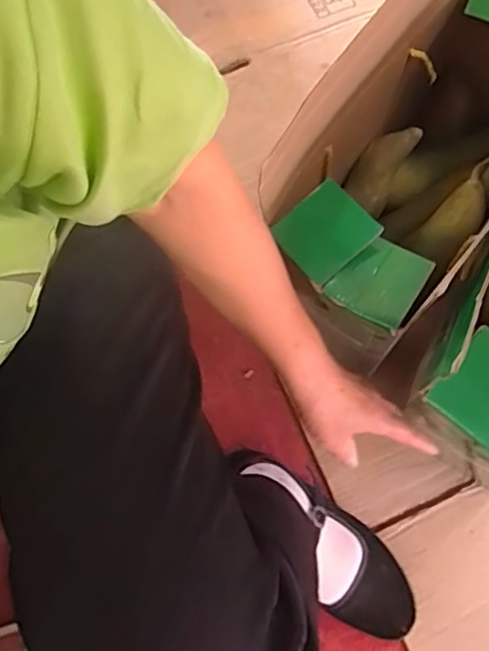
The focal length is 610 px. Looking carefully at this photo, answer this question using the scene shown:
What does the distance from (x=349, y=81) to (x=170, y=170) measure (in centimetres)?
23.3

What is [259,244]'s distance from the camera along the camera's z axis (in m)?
0.397

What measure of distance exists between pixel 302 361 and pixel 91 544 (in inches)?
7.65

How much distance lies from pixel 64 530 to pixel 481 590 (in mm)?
487

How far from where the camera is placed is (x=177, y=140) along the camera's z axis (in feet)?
0.979

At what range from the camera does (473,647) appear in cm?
65.0

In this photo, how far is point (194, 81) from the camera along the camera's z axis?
0.951 ft

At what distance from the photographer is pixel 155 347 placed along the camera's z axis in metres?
0.388

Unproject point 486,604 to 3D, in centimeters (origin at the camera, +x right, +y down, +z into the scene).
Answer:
(24.7, 27.8, 66.0)

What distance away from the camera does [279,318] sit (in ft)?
1.421

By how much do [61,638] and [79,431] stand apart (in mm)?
107

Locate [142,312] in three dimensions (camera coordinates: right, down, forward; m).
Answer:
(-0.066, -0.011, 0.394)

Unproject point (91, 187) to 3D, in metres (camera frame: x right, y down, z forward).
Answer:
(-0.065, -0.060, 0.251)

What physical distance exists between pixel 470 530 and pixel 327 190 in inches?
16.49

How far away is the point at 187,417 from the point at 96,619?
111 mm

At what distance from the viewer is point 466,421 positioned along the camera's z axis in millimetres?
457

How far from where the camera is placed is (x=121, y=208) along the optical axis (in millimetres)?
314

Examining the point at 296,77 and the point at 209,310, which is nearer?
the point at 209,310

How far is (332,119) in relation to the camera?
0.499 m
